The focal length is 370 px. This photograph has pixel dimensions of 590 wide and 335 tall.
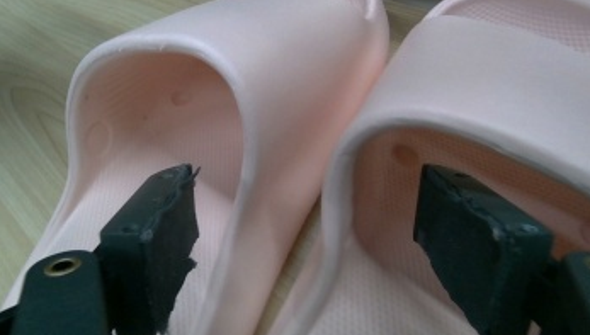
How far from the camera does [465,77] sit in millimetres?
97

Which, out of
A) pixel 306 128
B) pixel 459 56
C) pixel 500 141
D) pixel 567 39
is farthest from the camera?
pixel 567 39

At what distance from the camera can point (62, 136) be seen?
20.7 cm

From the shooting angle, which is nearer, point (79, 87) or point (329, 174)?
point (329, 174)

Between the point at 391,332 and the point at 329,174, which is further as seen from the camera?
the point at 391,332

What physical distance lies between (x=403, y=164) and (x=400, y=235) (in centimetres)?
3.2

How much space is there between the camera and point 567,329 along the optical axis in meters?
0.063

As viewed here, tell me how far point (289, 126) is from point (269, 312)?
7.2 centimetres

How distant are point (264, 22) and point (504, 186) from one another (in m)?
0.113

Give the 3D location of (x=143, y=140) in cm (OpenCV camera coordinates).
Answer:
(-7.0, -1.3, 16.9)

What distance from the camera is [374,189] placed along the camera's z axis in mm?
157

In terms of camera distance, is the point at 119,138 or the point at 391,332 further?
the point at 119,138

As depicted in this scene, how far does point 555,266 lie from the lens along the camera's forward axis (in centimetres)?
6.9

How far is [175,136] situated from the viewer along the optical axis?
177 mm

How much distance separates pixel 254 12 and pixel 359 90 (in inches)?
2.22

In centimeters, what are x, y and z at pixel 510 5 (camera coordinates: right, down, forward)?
(8.7, -6.5, 15.4)

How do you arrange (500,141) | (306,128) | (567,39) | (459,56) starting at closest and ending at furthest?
(500,141) < (459,56) < (306,128) < (567,39)

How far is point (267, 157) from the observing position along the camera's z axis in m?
0.114

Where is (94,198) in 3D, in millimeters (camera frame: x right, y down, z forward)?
(-87, 13, 156)

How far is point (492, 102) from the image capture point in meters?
0.087

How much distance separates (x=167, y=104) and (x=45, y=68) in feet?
0.448

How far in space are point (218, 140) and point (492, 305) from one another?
13.9 cm

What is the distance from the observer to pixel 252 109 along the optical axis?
102mm
